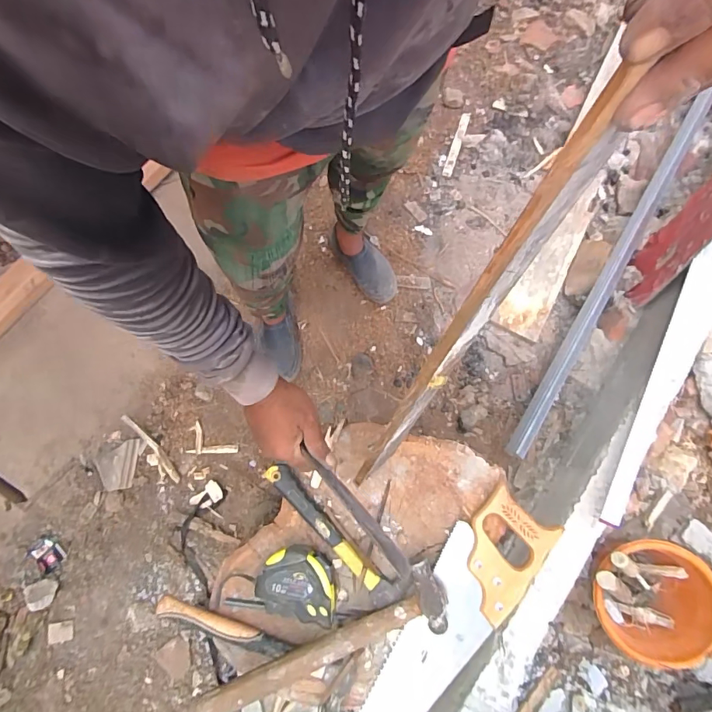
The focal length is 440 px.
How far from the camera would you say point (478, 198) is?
1355 millimetres

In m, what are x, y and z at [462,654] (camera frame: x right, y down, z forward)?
(0.146, 0.408, 0.600)

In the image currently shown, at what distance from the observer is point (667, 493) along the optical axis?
1145 millimetres

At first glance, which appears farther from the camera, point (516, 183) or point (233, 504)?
point (516, 183)

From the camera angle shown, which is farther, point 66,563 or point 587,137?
point 66,563

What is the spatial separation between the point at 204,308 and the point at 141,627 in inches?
40.30

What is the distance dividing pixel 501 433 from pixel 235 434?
0.738 metres

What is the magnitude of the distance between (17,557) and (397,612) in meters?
1.173

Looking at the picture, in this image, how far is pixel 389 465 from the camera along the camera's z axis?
652mm

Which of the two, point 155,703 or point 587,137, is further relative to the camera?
point 155,703

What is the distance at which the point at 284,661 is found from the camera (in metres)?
0.548

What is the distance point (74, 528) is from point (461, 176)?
152.8cm

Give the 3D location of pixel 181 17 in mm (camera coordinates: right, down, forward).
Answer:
(-79, -153, 198)

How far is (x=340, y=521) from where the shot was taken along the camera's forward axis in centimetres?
63.8

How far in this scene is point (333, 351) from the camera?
125.8cm

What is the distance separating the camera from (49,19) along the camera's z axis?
185 millimetres

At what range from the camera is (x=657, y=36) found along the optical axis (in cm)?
16.4

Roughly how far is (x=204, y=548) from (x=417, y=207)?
1.147 m

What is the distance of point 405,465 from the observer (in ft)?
2.132

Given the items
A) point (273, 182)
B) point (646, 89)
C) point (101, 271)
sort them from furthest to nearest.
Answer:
1. point (273, 182)
2. point (101, 271)
3. point (646, 89)

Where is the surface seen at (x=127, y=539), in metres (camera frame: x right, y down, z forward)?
(-0.608, 0.488, 1.168)

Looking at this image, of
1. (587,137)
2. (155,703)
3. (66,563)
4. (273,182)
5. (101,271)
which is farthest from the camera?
(66,563)

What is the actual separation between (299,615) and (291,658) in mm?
48
